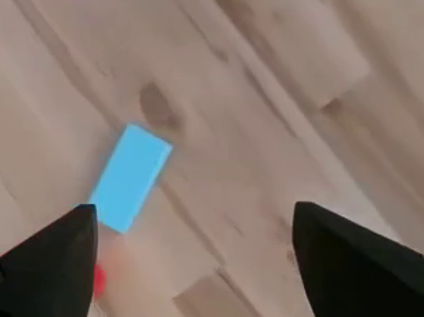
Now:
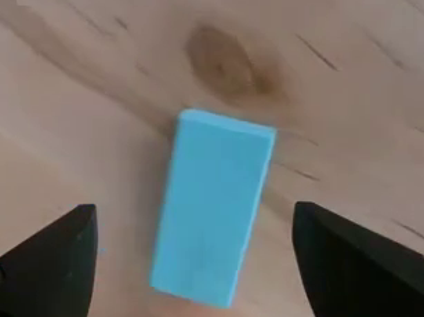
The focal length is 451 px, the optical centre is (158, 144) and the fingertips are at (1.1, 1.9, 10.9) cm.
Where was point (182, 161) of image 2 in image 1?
[121, 148]
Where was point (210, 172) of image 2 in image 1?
[133, 157]
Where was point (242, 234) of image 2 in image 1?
[140, 193]
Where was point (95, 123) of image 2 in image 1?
[83, 118]
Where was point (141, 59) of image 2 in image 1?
[117, 92]
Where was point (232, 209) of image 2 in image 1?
[138, 178]
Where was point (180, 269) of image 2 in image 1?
[102, 207]
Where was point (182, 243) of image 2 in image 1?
[108, 190]
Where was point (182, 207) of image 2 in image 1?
[114, 171]
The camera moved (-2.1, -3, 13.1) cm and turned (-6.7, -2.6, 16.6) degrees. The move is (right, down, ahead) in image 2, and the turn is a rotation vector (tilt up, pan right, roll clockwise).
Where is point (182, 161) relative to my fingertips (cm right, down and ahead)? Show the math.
Same point in image 1: (121, 148)
Lens distortion: small
Without the rotation = (121, 148) rotated by (6.7, 2.6, -16.6) degrees = (136, 103)
Parallax in y = 103 - 161 = -58 px
Pixels from centre = 103 - 144 = -41 px
Depth = (focal length * move down - pixels from centre * move ahead) / parallax = (451 * (-3) - (-41) * 13.1) / (-58) = (-1353 - (-537.1)) / (-58) = -815.9 / (-58) = 14.1 cm
Right of the camera = (x - centre x) * depth / focal length = (182 - 158) * 14.1 / 451 = 0.8 cm
Down from the camera = (y - centre y) * depth / focal length = (161 - 144) * 14.1 / 451 = 0.5 cm
Offset = (right, down, depth) - fingertips = (0.8, 0.5, 14.1) - (1.1, 1.9, 10.9) = (-0.3, -1.4, 3.2) cm
Is that point where the fingertips would close? no
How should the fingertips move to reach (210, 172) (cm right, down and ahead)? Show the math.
Same point in image 1: (133, 157)
Lens distortion: small
Without the rotation = (133, 157) rotated by (6.7, 2.6, -16.6) degrees = (150, 109)
Parallax in y = 109 - 172 = -63 px
Pixels from centre = 109 - 144 = -35 px
Depth = (focal length * move down - pixels from centre * move ahead) / parallax = (451 * (-3) - (-35) * 13.1) / (-63) = (-1353 - (-458.5)) / (-63) = -894.5 / (-63) = 14.2 cm
Right of the camera = (x - centre x) * depth / focal length = (210 - 158) * 14.2 / 451 = 1.6 cm
Down from the camera = (y - centre y) * depth / focal length = (172 - 144) * 14.2 / 451 = 0.9 cm
Offset = (right, down, depth) - fingertips = (1.6, 0.9, 14.2) - (1.1, 1.9, 10.9) = (0.5, -1.0, 3.3) cm
Is that point where the fingertips would close? no
